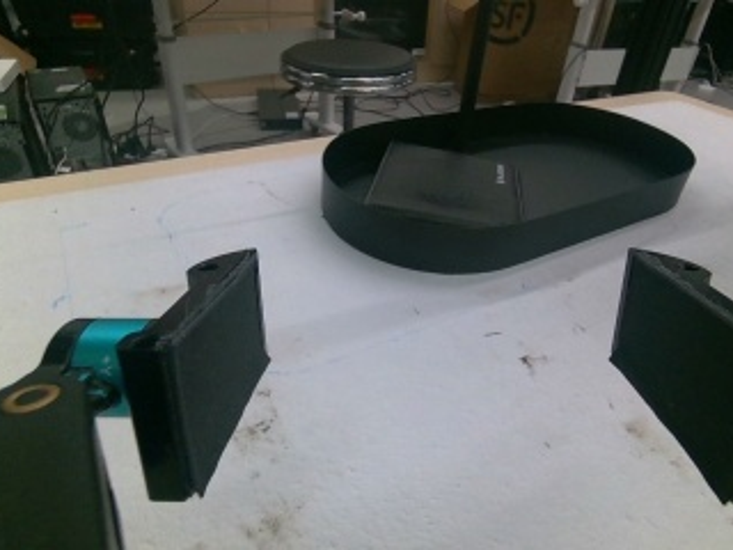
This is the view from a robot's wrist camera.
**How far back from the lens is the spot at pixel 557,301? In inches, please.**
Depth: 10.2 in.

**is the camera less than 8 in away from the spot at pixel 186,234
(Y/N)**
N

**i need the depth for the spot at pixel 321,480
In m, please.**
Roughly 0.173 m.

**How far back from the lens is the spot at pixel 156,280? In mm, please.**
It's 259 mm away.

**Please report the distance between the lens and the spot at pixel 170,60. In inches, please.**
Close to 62.6 in.

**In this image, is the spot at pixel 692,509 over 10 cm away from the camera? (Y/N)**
Y

